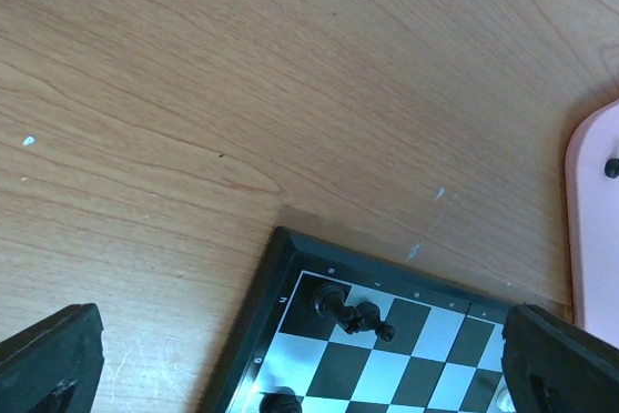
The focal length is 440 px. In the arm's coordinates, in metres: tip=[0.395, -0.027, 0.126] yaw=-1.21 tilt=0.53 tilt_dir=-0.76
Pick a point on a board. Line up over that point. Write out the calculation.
Board: at (430, 383)
Where the gripper would land: (185, 206)
Gap right in the image ≈ 0.140 m
Gap up in the image ≈ -0.130 m
Image right, in the arm's axes = (cos(yaw), sin(yaw)) = (cos(-1.21), sin(-1.21)) = (0.353, -0.936)
Image up, in the arm's axes = (-sin(yaw), cos(yaw)) = (0.936, 0.353)
Move = gap right · image right + gap up · image up = 0.140 · (0.353, -0.936) + (-0.130) · (0.936, 0.353) = (-0.072, -0.177) m
New position = tip + move = (0.395, -0.027) + (-0.072, -0.177) = (0.323, -0.204) m
Length of the move = √((-0.072)² + (-0.177)²) = 0.191 m
Lined up before moving (within 0.02 m)? 0.191 ≥ 0.02, so no
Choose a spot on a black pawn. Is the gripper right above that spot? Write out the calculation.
Black pawn: at (616, 168)
Where the gripper would land: (185, 206)
Gap right in the image ≈ 0.318 m
Gap up in the image ≈ -0.009 m, ignoring height (the point only appears above the landing spot because of the viewpoint)
Image right, in the arm's axes = (cos(yaw), sin(yaw)) = (cos(-1.21), sin(-1.21)) = (0.353, -0.936)
Image up, in the arm's axes = (-sin(yaw), cos(yaw)) = (0.936, 0.353)
Move = gap right · image right + gap up · image up = 0.318 · (0.353, -0.936) + (-0.009) · (0.936, 0.353) = (0.104, -0.301) m
New position = tip + move = (0.395, -0.027) + (0.104, -0.301) = (0.499, -0.328) m
Length of the move = √(0.104² + (-0.301)²) = 0.318 m
Lined up (within 0.02 m)? 0.318 ≥ 0.02, so no
